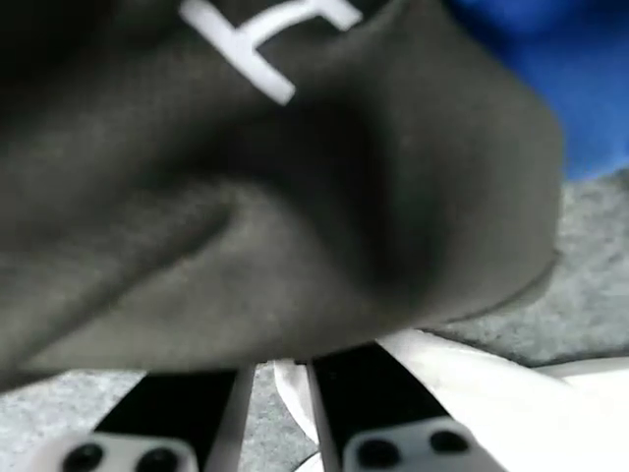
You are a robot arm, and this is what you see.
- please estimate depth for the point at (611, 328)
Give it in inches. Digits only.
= 4.6
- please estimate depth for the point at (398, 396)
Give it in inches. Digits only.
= 3.4
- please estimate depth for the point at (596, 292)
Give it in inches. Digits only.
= 4.3
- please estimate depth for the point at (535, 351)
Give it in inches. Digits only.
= 4.9
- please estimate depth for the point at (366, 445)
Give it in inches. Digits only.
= 2.9
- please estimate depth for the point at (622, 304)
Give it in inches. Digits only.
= 4.4
